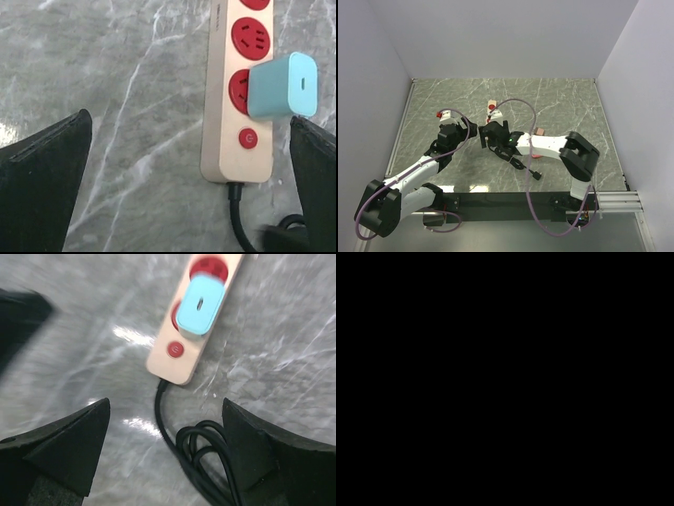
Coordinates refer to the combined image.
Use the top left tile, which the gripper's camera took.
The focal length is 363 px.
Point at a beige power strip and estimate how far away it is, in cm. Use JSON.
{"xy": [224, 23], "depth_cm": 28.9}
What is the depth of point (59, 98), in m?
0.24
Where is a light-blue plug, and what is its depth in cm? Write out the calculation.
Location: (281, 86)
Opposite edges: (248, 85), (318, 85)
Size in pixels = 318 - 248 = 70 px
Real size ≈ 4.9 cm
Depth = focal length * real size / size in pixels = 363 * 4.9 / 70 = 25.4 cm
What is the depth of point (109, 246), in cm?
22.9
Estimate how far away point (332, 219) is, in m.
0.10
